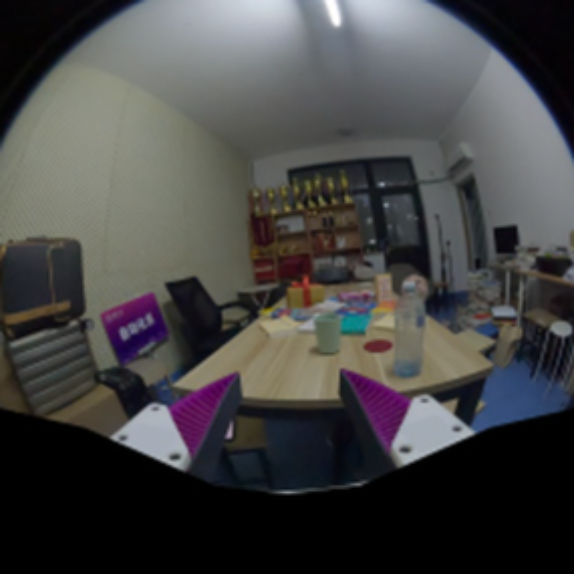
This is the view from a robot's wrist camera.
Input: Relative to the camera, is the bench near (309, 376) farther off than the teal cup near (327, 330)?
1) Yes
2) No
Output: 2)
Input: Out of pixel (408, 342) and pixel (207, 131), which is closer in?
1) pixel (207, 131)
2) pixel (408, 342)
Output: 2)
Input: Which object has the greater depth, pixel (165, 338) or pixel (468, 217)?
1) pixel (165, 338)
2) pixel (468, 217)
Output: 2)
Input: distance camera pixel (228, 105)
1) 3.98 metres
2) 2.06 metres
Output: 2)
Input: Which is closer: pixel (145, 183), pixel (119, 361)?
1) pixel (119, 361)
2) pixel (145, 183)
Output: 1)
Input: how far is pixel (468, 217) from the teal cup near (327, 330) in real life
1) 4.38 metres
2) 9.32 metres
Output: 1)
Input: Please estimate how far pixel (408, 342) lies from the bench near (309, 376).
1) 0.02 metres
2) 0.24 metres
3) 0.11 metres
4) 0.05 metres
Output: 2)
